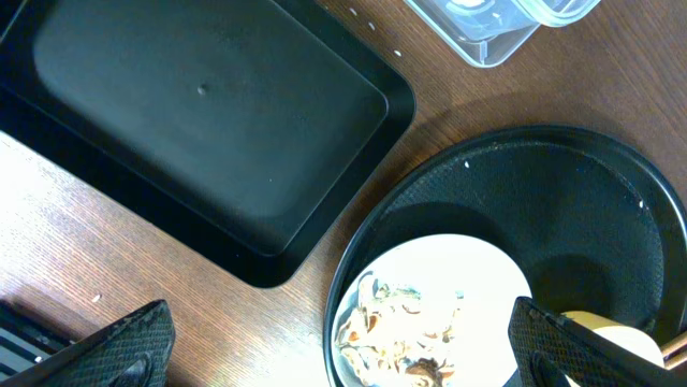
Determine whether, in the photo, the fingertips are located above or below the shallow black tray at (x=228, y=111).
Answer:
below
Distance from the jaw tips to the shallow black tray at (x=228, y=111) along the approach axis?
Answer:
7.9 inches
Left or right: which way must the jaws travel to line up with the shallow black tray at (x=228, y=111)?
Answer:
left
